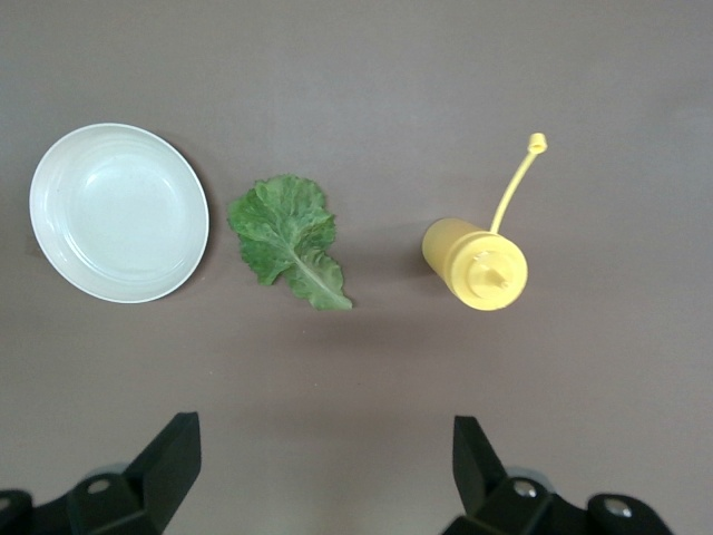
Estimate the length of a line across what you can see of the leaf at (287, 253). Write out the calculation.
Physical size ≈ 13.9 cm
Edge pixels: (272, 178), (297, 297)
Apparent size = sqrt((297 - 272)^2 + (297 - 178)^2) = 122 px
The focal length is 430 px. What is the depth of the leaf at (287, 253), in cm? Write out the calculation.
Distance = focal length * physical size / apparent size = 430 * 13.9 / 122 = 49.0 cm
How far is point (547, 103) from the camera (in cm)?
47.3
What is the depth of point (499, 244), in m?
0.339
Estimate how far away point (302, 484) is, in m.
0.571
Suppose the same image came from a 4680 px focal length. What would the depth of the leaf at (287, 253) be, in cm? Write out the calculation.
Distance = focal length * physical size / apparent size = 4680 * 13.9 / 122 = 533.2 cm
